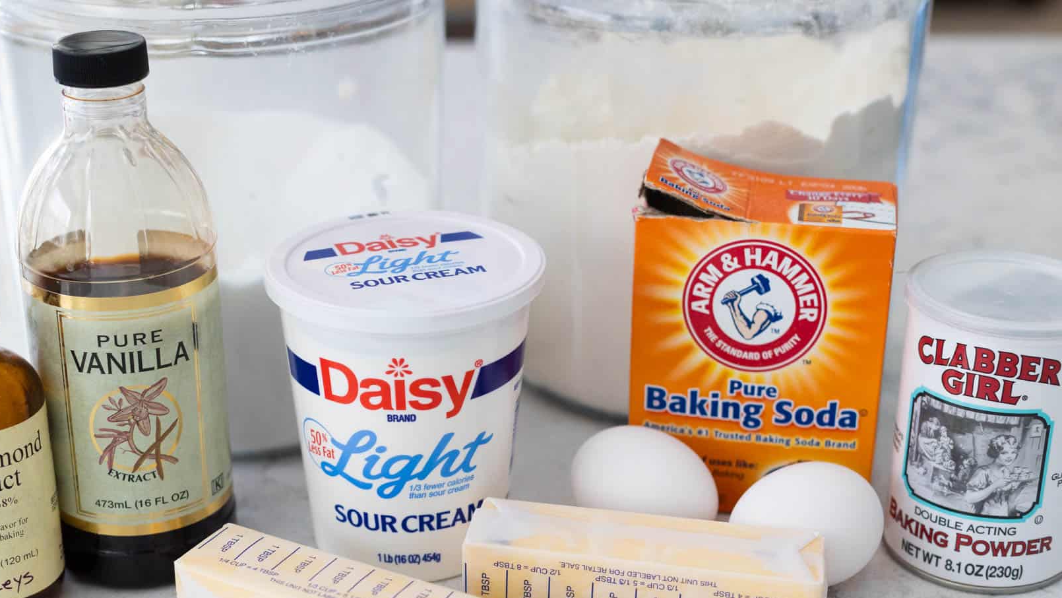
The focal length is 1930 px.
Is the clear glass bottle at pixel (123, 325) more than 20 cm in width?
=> no
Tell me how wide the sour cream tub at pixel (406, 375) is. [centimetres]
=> 8 cm
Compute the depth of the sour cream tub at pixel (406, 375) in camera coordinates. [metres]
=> 0.65 m
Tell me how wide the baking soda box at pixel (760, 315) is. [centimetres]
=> 9 cm
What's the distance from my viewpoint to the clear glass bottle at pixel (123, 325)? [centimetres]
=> 65 cm
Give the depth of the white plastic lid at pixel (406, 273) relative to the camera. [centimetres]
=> 67 cm
